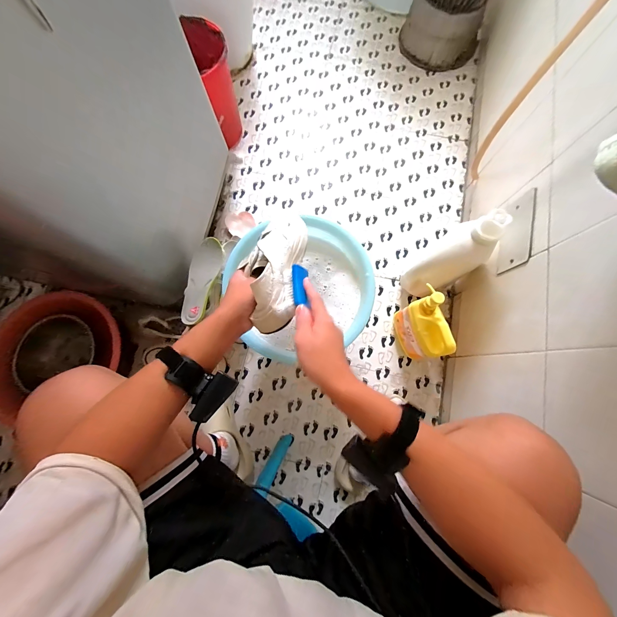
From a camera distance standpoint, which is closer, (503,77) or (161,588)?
(161,588)

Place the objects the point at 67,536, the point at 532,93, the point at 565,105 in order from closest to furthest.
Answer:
1. the point at 67,536
2. the point at 565,105
3. the point at 532,93

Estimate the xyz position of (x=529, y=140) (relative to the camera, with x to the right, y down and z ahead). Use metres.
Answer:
(0.533, -0.405, 0.631)

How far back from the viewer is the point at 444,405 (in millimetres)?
776

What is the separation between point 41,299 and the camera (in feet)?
2.469

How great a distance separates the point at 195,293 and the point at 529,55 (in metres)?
1.111

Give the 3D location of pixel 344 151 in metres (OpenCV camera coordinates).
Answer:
(0.135, -0.587, 0.981)

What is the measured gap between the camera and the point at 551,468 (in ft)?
0.991

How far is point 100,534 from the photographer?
236mm

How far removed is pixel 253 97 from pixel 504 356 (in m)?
1.242

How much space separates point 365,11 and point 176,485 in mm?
1755

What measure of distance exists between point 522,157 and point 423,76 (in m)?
0.686

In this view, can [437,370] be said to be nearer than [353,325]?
No

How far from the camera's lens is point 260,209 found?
3.114 feet

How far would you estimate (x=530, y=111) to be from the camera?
2.116 ft

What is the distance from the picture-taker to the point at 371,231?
3.011ft

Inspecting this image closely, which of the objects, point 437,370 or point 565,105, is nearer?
point 565,105

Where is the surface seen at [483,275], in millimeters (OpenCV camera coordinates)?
(475, -89, 709)

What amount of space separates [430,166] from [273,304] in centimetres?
91.2

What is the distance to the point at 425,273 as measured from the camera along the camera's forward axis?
2.258 ft

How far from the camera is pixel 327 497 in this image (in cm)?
73.8

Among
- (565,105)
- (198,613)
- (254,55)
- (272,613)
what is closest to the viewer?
(198,613)

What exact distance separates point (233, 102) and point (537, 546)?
1207 millimetres
